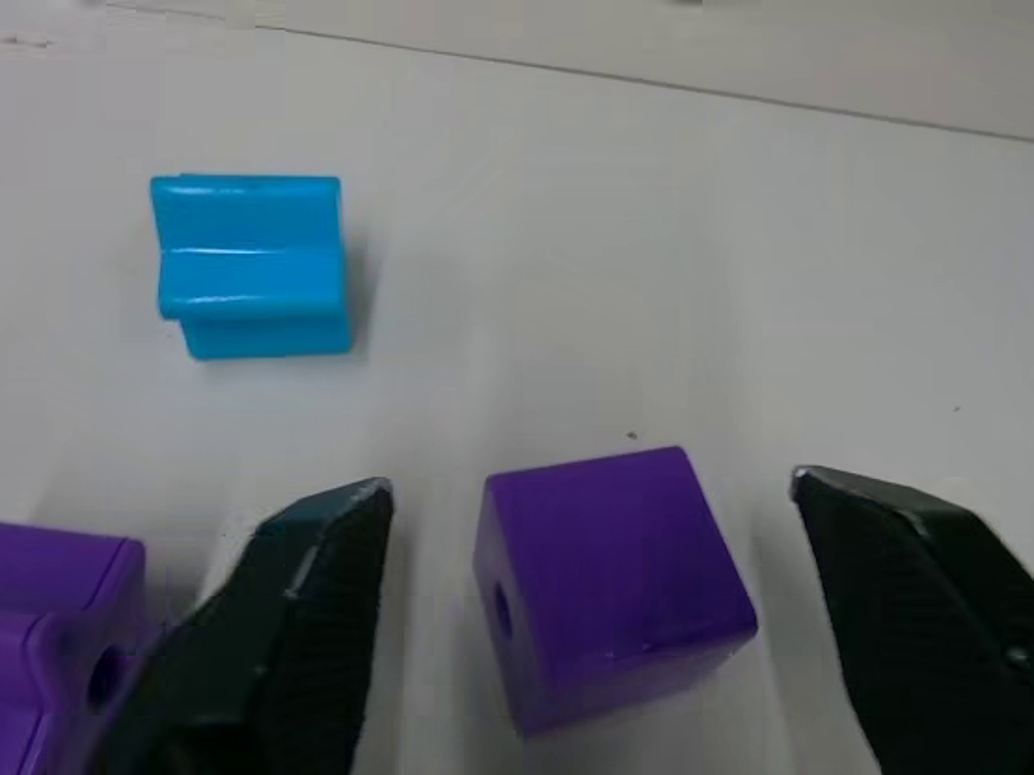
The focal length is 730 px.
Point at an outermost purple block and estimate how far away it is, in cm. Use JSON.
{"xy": [615, 584], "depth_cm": 9.2}
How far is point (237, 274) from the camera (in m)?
0.12
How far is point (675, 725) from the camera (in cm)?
11.0
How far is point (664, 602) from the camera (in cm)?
9.1
